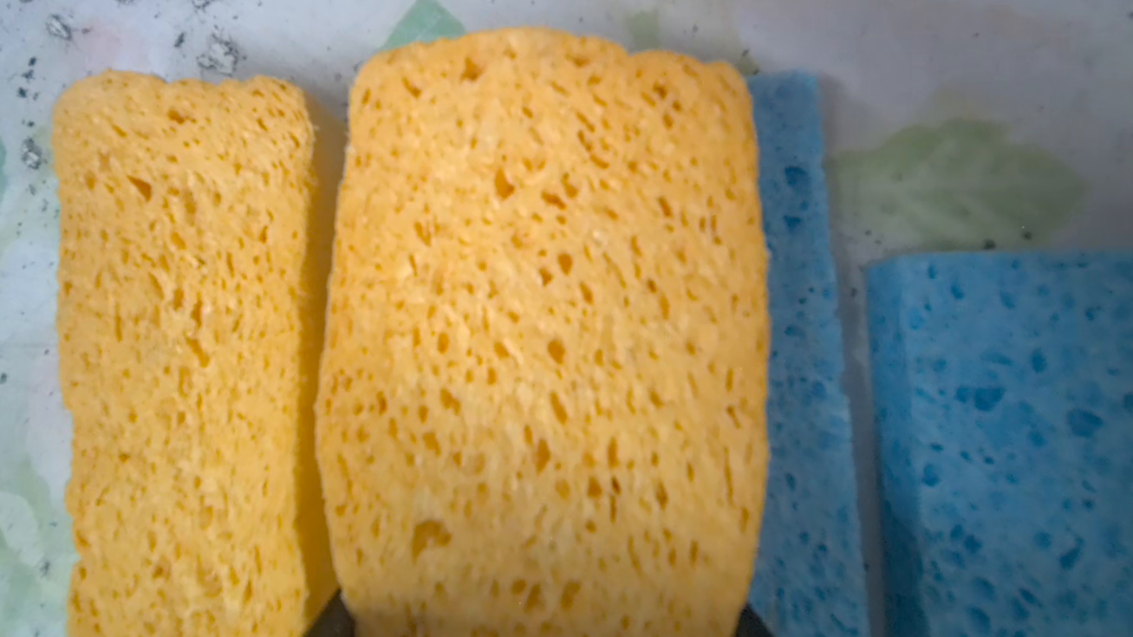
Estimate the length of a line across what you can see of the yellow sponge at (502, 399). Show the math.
Actual span ≈ 6.3 cm
Opposite edges: (321, 399), (765, 399)
Span in pixels = 765 − 321 = 444 px
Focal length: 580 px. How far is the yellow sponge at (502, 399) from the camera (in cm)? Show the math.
Distance = focal length × actual span ÷ span in pixels = 580 × 6.3 ÷ 444 = 8.2 cm
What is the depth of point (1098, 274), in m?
0.104
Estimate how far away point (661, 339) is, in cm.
8.0
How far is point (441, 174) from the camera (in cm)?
8.6
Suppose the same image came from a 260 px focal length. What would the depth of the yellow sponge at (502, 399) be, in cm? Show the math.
Distance = focal length × actual span ÷ span in pixels = 260 × 6.3 ÷ 444 = 3.7 cm
